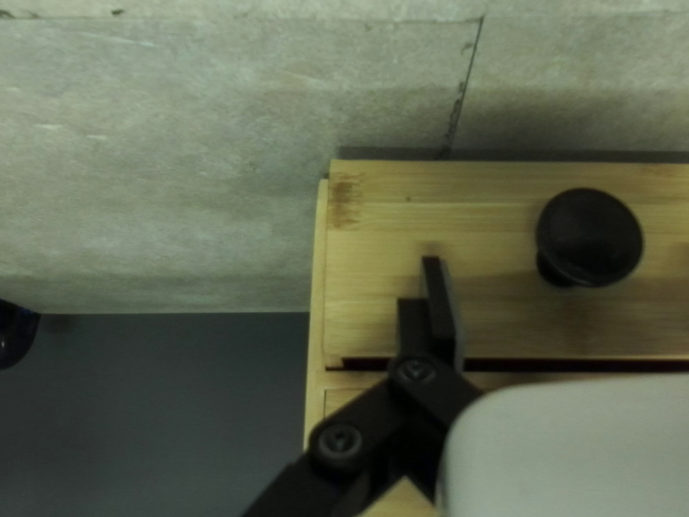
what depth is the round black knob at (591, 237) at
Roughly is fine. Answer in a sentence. From where the picture was taken, the round black knob at (591, 237) is about 16 cm away.
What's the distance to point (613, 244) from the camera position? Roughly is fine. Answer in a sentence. From where the picture was taken, point (613, 244) is about 15 cm away.
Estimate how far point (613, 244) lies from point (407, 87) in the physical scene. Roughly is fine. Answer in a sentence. From point (407, 87) to point (613, 244) it is 8 cm.
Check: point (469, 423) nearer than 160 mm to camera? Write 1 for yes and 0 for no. 1
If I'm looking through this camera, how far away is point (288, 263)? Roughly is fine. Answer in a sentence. The z-distance from the camera to point (288, 263) is 31 cm.
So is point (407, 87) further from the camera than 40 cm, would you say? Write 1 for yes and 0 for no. 0
